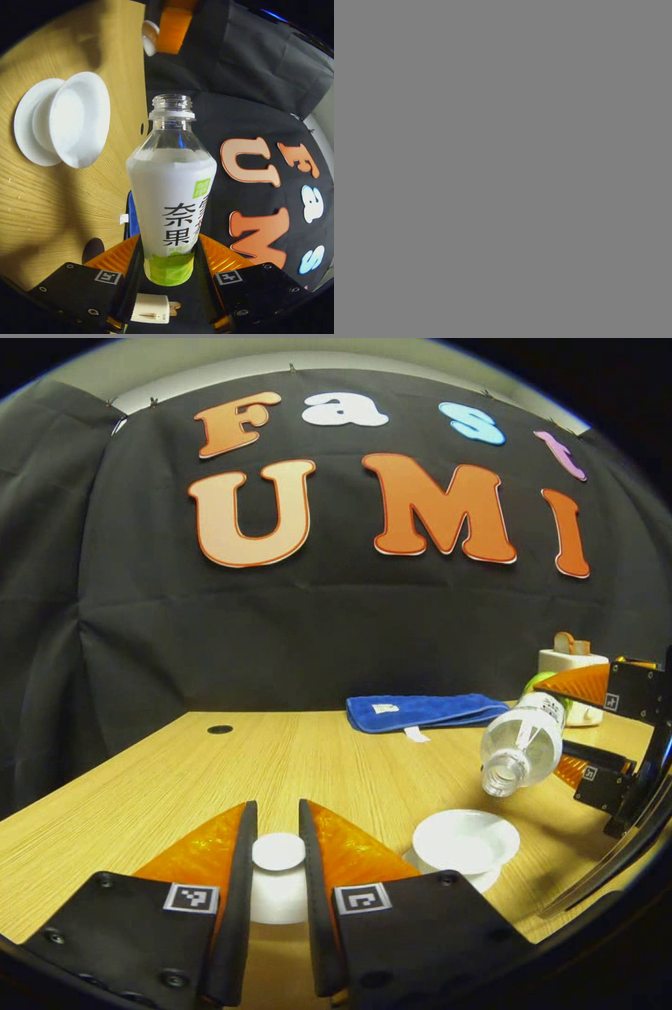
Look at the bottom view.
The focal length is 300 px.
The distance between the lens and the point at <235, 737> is 55.2 cm.
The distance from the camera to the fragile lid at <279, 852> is 9.6 cm.
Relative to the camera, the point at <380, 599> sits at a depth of 64.2 cm.
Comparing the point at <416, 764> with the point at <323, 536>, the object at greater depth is the point at <323, 536>.
